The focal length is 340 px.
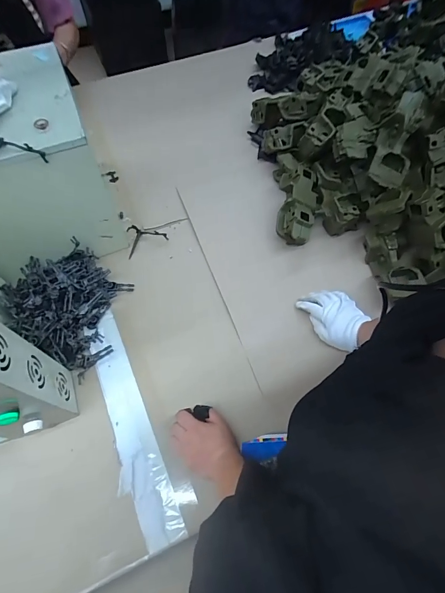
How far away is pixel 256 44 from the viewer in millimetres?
995

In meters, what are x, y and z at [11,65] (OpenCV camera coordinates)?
(-0.357, -0.390, 0.572)

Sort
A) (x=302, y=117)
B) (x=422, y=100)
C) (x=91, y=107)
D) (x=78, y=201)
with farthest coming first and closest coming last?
(x=91, y=107) > (x=78, y=201) > (x=302, y=117) > (x=422, y=100)

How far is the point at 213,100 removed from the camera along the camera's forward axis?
3.542ft

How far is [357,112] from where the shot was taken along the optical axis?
67.8cm

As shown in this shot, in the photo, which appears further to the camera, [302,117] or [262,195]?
[262,195]

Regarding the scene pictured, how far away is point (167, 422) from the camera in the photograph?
1.922ft

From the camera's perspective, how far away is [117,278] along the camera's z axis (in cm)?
70.7

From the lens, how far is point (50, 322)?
0.599m

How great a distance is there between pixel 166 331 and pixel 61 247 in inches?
10.56

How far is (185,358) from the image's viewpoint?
65.1cm

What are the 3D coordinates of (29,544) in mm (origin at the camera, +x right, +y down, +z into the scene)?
(-288, 371, 506)

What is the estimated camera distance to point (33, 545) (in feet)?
1.660

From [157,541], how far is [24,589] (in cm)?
18.9

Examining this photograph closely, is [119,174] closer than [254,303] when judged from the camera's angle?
No

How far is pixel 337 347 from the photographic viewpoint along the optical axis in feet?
2.036

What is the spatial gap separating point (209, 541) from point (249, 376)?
1.114ft

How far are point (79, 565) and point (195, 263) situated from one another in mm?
544

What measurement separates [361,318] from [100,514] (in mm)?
545

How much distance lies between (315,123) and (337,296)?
0.368 metres

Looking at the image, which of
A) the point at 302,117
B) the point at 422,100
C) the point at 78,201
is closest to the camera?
the point at 422,100

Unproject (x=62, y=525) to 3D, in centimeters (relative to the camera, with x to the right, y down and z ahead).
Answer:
(-24.7, 35.4, 52.3)

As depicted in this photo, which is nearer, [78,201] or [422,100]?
[422,100]
